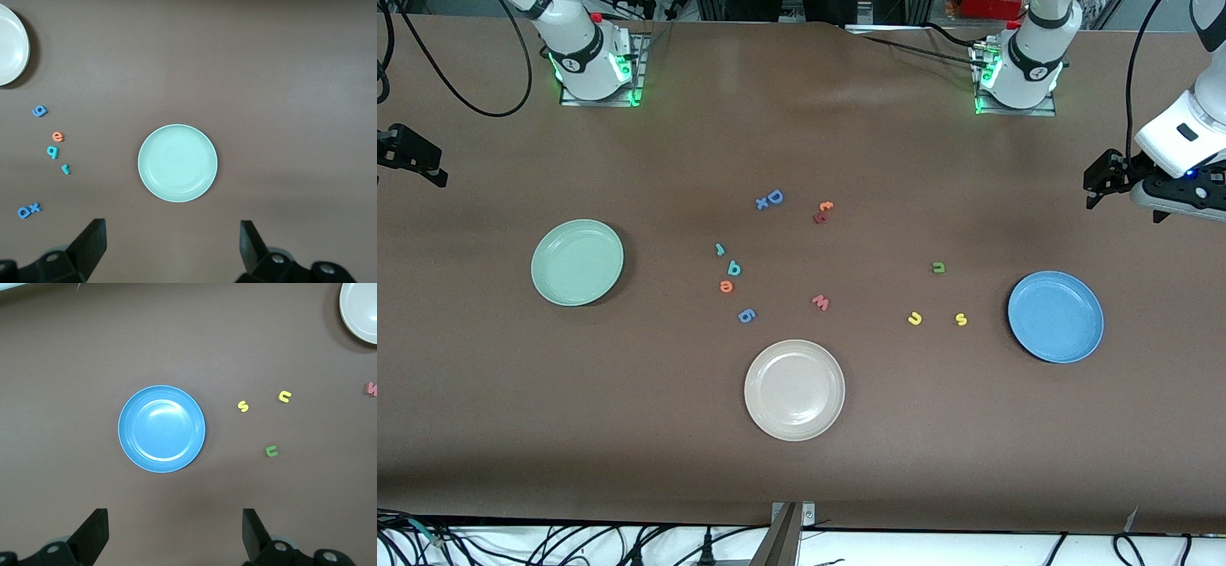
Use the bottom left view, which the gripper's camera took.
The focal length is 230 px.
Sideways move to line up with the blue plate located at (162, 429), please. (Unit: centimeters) 5.4 centimeters to the left
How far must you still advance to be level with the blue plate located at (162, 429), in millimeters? 372 millimeters
